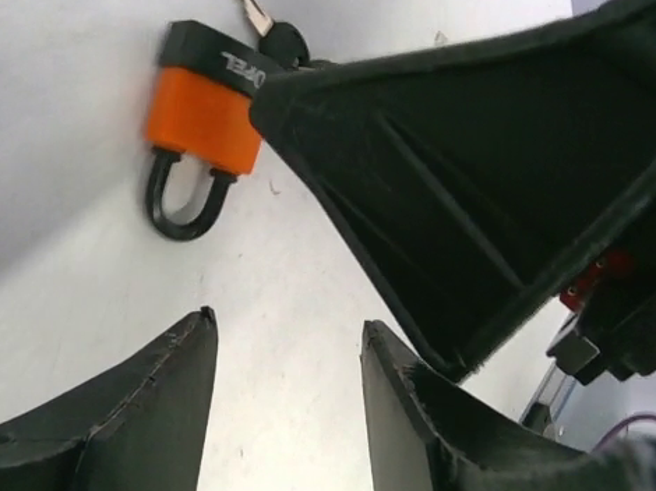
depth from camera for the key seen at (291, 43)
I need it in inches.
Maybe 9.7 inches.
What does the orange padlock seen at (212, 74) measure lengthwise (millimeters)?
Roughly 73 millimeters.
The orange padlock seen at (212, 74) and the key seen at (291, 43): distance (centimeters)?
Approximately 5.4 centimeters.
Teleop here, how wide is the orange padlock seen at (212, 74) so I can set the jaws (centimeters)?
That'd be about 4.1 centimeters.
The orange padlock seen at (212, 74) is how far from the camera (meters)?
It's about 0.206 meters away.
